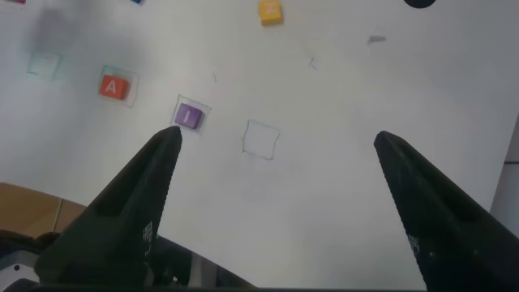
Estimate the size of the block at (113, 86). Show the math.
True span ~ 3.5 cm
Endpoints: (101, 84), (126, 90)
Apparent span = sqrt((126 - 101)**2 + (90 - 84)**2) = 26 px
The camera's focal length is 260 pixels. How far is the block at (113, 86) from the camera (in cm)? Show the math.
Distance = focal length * true span / apparent span = 260 * 3.5 / 26 = 35.0 cm
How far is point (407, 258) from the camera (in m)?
0.39
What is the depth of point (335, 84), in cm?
39.7
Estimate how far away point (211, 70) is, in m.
0.40
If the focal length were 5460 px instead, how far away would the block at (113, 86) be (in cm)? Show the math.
Distance = focal length * true span / apparent span = 5460 * 3.5 / 26 = 735.0 cm
